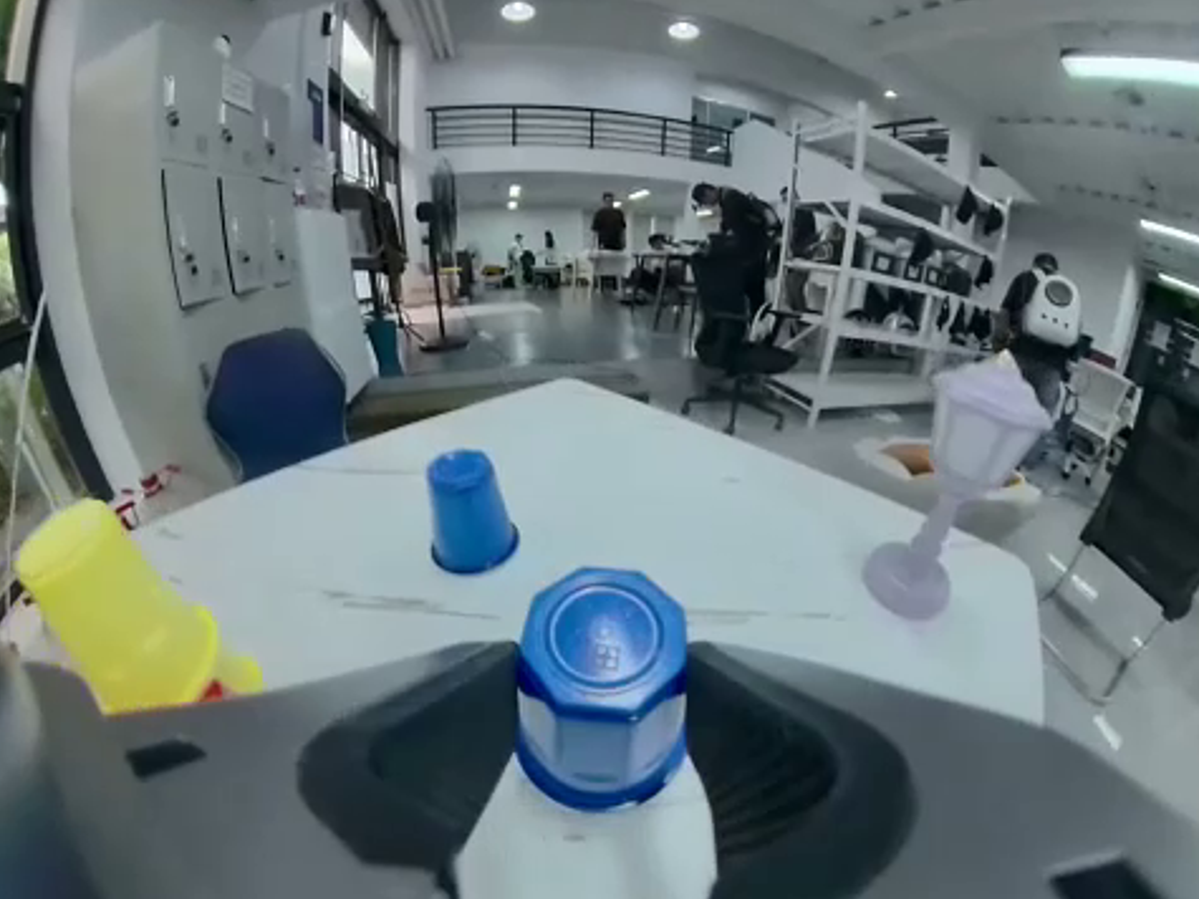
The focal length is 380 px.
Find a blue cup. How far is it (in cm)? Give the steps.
Location: (475, 539)
Endpoints: (468, 449), (476, 570)
Apparent size = √((476 - 468)² + (570 - 449)²) = 121 px
Physical size ≈ 9.2 cm
Distance = focal length × physical size / apparent size = 380 × 9.2 / 121 = 28.9 cm
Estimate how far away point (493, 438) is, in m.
0.472
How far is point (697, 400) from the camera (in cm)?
254.1
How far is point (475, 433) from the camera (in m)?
0.482
